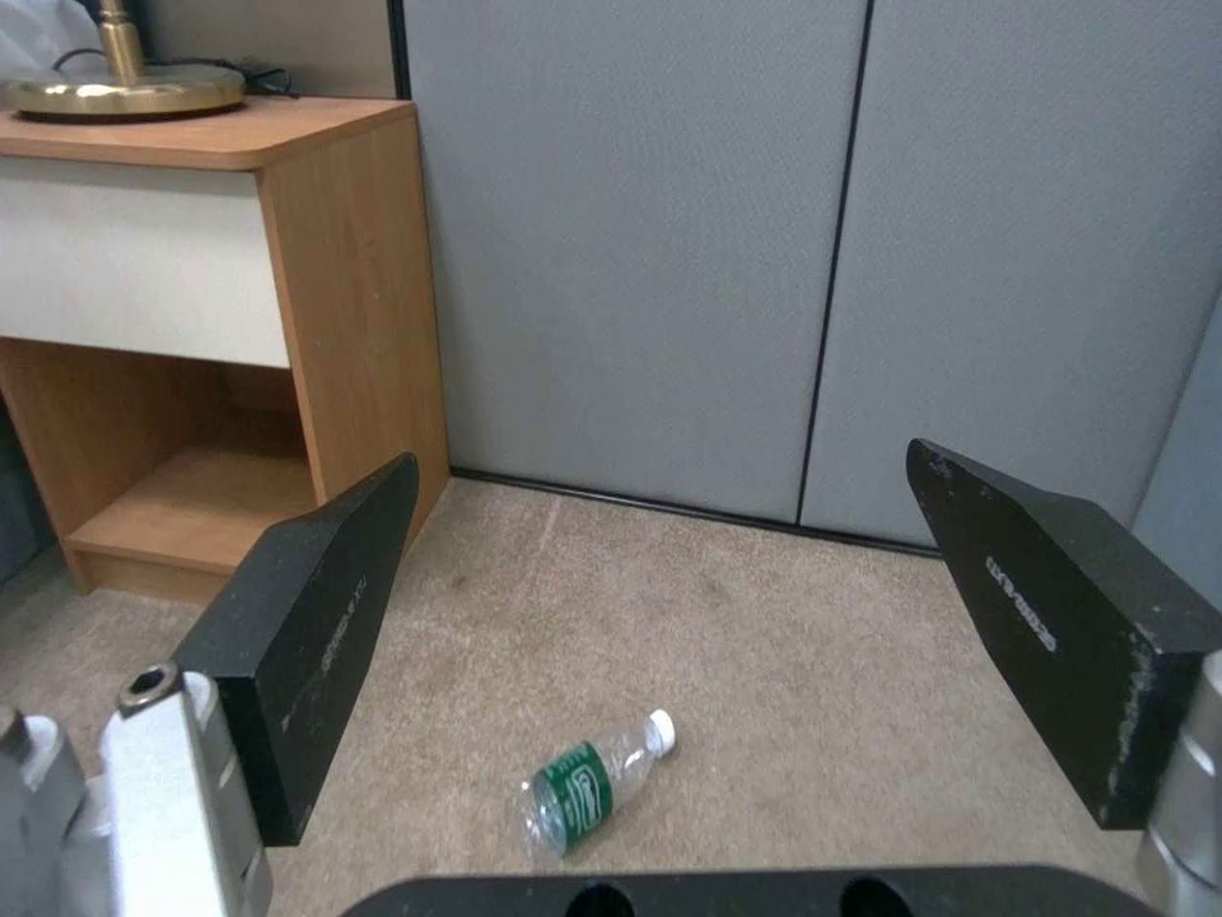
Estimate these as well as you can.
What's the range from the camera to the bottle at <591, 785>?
564 mm
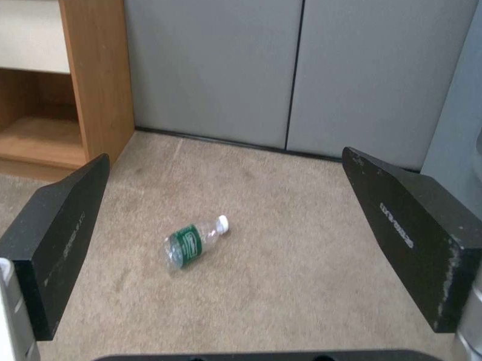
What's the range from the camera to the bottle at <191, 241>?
663 mm
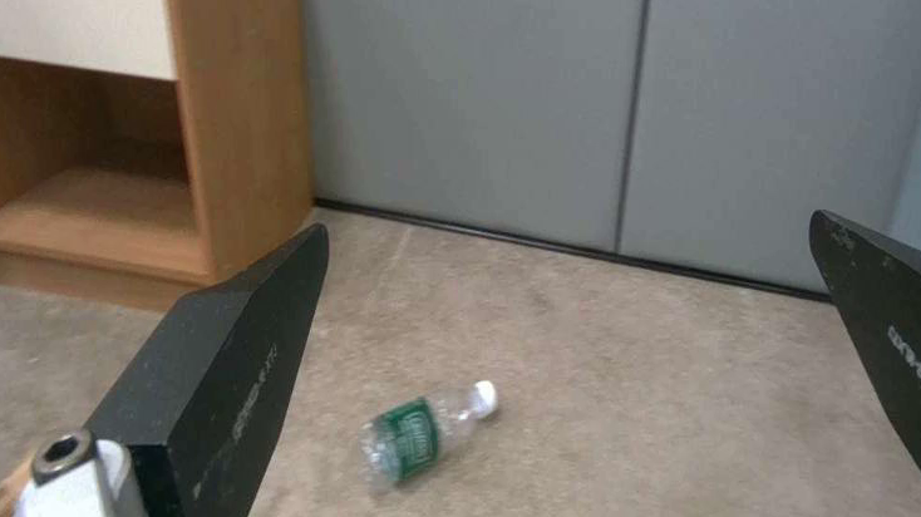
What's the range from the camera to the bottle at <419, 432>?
676 mm
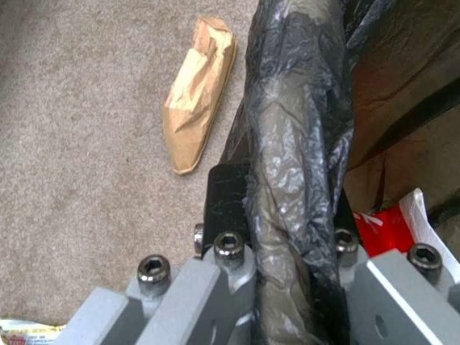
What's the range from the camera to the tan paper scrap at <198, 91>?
574 mm
